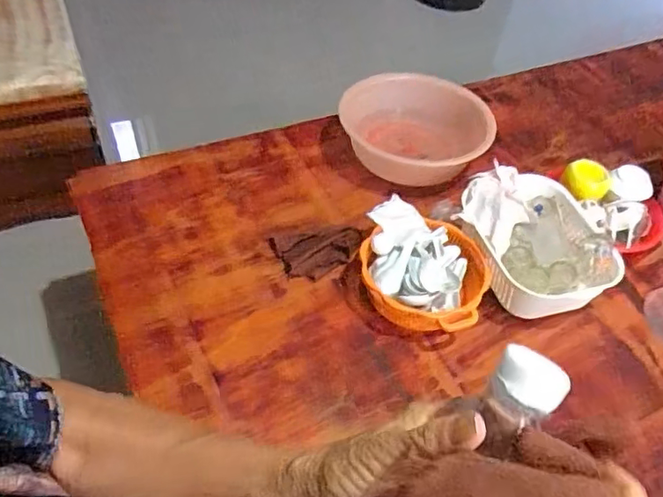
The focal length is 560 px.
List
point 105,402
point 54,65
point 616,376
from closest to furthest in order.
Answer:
1. point 105,402
2. point 616,376
3. point 54,65

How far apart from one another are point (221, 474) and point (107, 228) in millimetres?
862

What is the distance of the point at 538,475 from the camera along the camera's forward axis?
0.735 ft

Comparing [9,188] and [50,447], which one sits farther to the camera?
[9,188]

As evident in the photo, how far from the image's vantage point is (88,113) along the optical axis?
1.539 m

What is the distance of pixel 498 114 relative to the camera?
142.3cm

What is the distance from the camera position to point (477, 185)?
104.1cm

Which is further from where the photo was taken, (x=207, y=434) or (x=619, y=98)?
(x=619, y=98)

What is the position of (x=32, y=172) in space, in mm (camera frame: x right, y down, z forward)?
(-865, -218, 1618)

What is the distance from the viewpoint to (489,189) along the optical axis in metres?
1.028

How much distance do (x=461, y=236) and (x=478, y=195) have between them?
88 mm

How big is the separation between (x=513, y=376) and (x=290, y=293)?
75.5cm

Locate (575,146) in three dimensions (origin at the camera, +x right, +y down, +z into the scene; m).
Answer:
(0.591, -0.247, 1.373)

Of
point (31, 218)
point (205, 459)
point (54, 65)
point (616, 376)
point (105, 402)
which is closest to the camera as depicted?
point (205, 459)

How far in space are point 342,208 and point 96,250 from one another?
1.582ft

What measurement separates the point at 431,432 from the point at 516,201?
828 millimetres

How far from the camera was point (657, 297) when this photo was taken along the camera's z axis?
102.8 centimetres

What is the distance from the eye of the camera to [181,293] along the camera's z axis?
38.24 inches

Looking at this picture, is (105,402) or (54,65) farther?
(54,65)

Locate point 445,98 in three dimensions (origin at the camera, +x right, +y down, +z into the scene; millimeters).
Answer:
(259, -343, 1293)

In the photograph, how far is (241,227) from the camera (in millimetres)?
1087

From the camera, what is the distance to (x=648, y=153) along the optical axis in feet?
4.452

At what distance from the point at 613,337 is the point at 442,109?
24.62 inches
